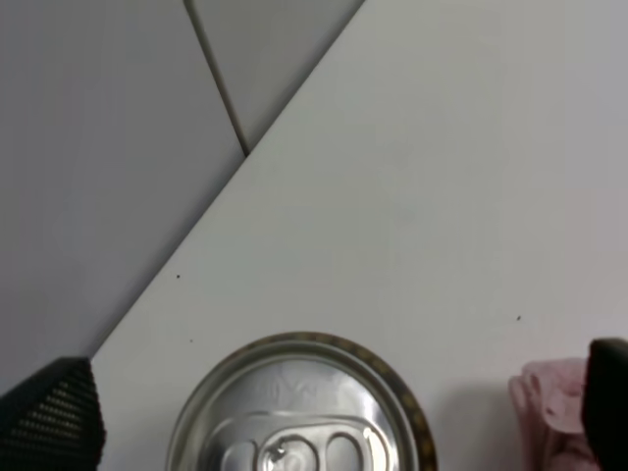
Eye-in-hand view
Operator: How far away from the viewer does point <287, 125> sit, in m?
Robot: Roughly 0.28 meters
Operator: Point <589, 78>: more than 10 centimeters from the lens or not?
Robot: Yes
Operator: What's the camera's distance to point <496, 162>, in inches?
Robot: Roughly 10 inches
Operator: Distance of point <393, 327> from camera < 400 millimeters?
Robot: Yes
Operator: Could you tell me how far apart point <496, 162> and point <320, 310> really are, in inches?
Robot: Roughly 4 inches
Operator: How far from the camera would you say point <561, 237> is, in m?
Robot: Roughly 0.25 meters
